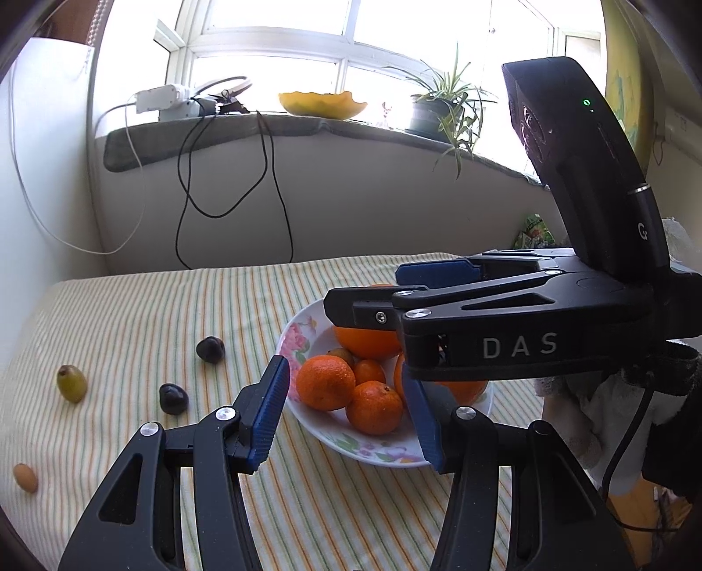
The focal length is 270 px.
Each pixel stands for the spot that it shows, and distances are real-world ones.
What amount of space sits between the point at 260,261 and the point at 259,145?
242 millimetres

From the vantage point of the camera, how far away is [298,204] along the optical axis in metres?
0.507

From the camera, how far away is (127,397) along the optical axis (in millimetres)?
156

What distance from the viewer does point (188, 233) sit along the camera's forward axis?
448 mm

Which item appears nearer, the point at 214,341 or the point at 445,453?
the point at 445,453

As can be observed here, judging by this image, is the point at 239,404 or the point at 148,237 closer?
the point at 239,404

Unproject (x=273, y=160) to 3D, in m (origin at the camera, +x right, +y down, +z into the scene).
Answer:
(-0.128, -0.231, 0.427)

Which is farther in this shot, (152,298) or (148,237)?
(148,237)

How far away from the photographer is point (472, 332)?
0.206 ft

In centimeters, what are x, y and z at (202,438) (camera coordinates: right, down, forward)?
(-4.1, 4.3, 6.1)

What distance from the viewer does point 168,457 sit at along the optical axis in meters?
0.058

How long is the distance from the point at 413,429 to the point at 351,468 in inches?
2.09

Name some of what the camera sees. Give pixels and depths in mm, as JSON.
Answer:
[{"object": "mandarins", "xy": [326, 383], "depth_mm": 158}]

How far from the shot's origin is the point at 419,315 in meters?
0.072

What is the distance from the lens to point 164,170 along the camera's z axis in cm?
36.5

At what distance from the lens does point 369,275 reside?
36.4 cm

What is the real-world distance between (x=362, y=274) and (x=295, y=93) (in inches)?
15.58

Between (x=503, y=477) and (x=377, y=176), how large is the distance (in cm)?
54.4
